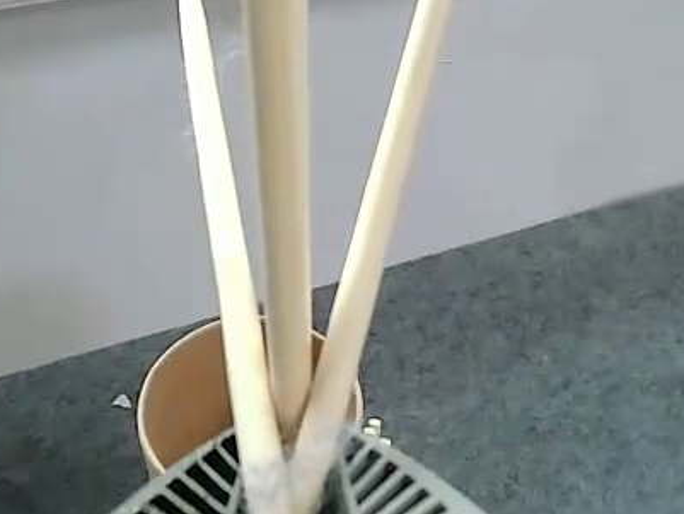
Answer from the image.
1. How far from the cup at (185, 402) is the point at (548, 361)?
Close to 29.3 centimetres.
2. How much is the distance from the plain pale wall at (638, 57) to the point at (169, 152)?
Just about 31.9 centimetres.
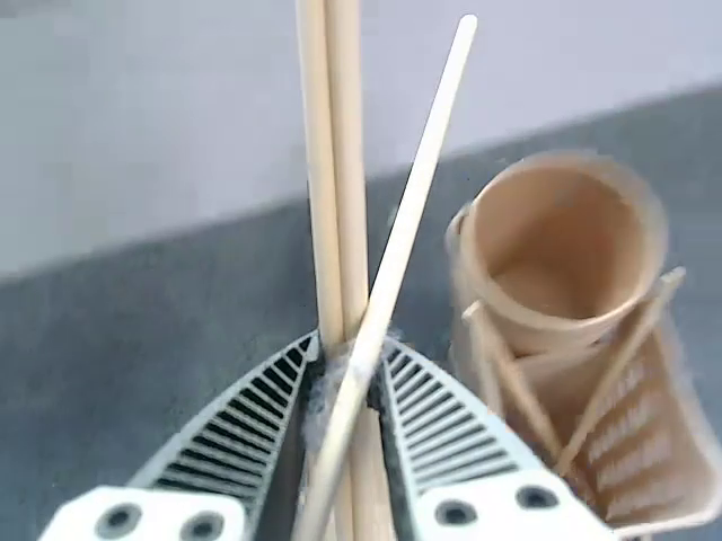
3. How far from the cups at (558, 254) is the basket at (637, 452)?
Close to 10.3 centimetres.
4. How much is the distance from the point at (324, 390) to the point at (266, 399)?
Just about 1.9 centimetres.
